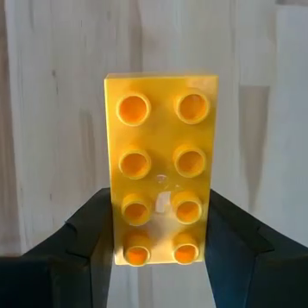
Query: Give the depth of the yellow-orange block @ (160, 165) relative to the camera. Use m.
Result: 0.084 m
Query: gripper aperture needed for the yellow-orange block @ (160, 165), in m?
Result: 0.031 m
